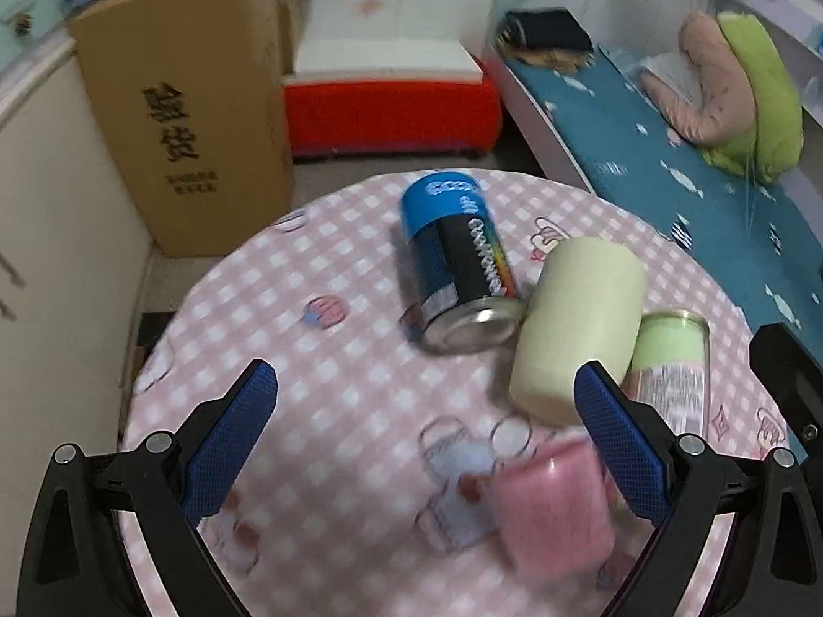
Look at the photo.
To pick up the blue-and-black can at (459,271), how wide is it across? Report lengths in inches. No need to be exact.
roughly 2 inches

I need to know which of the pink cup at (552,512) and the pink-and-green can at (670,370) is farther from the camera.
the pink-and-green can

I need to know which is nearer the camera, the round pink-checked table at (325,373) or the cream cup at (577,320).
the cream cup

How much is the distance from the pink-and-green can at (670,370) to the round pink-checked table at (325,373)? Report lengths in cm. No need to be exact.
roughly 22 centimetres

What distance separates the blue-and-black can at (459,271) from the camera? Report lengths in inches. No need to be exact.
roughly 9 inches

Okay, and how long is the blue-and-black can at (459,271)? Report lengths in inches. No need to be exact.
roughly 5 inches

